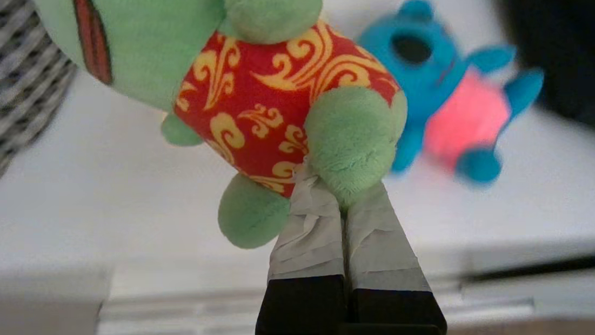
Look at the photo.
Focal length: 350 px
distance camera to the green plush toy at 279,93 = 11.9 centimetres.
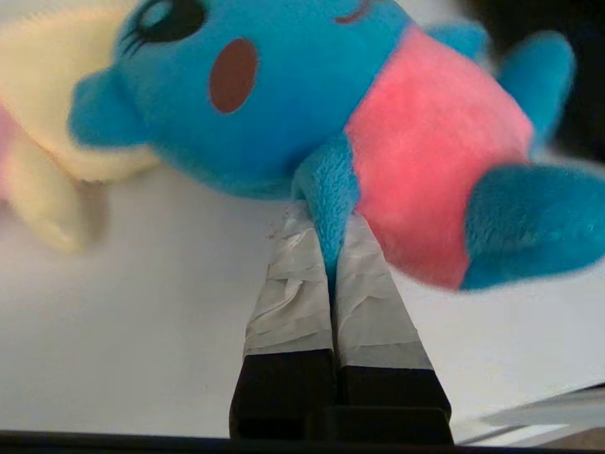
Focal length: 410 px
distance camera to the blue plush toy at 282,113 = 11.8 centimetres.
